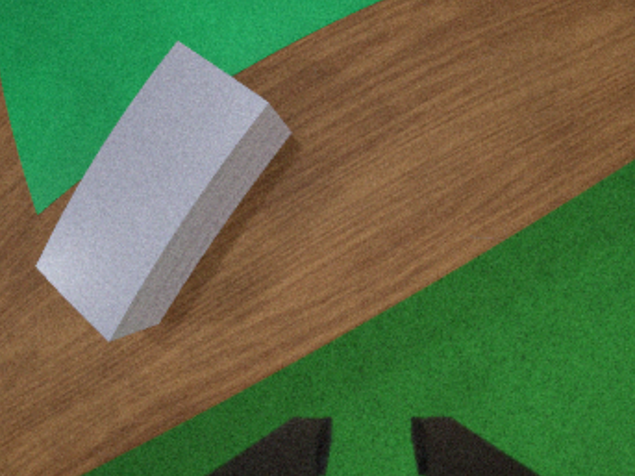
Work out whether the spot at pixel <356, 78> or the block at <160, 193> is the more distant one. The spot at pixel <356, 78>.
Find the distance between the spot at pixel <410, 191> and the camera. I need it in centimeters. 22.7 centimeters.
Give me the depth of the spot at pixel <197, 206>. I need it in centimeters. 19.1 centimeters.
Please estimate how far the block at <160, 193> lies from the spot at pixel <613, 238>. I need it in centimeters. 107.5 centimeters.
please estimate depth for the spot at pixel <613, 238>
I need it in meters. 0.926 meters.
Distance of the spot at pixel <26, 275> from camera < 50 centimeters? Yep.
